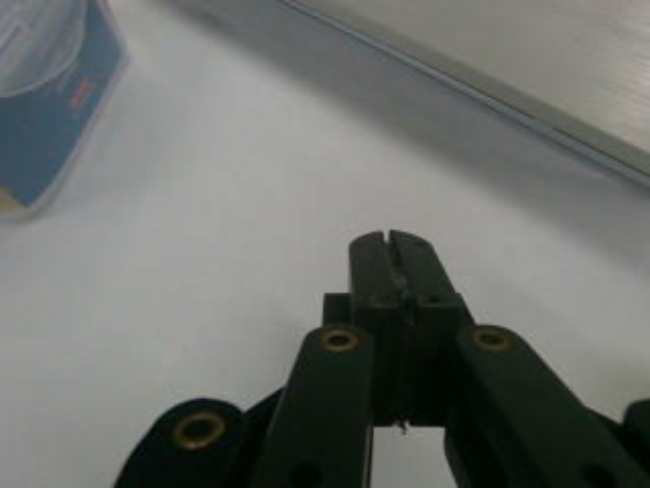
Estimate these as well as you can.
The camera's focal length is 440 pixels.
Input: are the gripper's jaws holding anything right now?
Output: no, they look closed and empty
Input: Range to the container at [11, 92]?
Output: Around 15.6 cm
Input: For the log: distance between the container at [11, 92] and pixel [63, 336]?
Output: Around 8.7 cm
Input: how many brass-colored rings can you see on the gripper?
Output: there are three brass-colored rings.
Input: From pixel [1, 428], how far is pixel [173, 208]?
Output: Around 9.4 cm
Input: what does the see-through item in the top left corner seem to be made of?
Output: clear plastic
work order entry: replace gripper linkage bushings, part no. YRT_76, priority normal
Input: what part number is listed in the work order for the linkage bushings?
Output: the part number listed is YRT_76.
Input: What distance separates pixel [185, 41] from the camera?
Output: Around 23.7 cm
